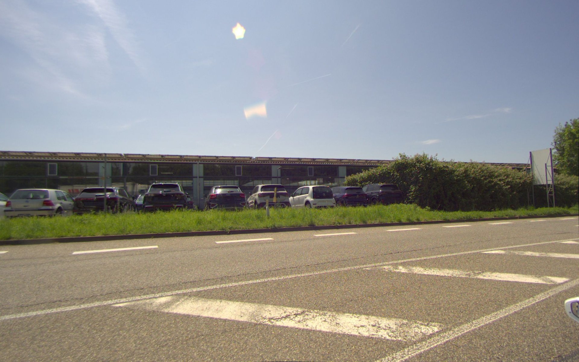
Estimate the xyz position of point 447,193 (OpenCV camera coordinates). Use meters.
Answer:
(9.34, 0.61, 17.85)

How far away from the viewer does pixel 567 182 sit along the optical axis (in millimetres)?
23133

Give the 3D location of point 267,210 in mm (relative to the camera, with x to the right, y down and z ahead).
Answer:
(-945, 1013, 11471)

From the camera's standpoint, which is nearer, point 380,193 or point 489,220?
point 489,220

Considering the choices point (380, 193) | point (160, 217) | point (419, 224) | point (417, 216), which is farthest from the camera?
point (380, 193)

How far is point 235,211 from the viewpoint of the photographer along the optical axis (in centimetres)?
1096

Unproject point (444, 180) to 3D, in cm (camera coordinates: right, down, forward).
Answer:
(907, -15, 1756)

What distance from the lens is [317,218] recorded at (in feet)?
35.8

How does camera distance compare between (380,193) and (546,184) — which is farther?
(546,184)

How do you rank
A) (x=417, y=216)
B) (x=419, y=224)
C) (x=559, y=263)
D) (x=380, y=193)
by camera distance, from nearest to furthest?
(x=559, y=263) → (x=419, y=224) → (x=417, y=216) → (x=380, y=193)

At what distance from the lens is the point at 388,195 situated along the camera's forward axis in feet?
57.0

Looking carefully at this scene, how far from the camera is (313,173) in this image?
31671 millimetres

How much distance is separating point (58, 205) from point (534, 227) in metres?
18.8

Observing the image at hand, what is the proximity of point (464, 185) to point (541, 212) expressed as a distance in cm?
406

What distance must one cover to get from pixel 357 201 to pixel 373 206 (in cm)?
207

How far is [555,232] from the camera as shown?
9.64 metres

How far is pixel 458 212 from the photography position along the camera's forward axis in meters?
13.9

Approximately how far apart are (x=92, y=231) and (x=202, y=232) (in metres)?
2.78

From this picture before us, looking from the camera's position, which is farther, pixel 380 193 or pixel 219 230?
pixel 380 193

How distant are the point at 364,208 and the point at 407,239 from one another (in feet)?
17.1

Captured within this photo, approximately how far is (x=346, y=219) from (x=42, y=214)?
10369mm

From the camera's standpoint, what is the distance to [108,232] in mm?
7999

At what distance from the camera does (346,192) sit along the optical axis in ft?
54.7
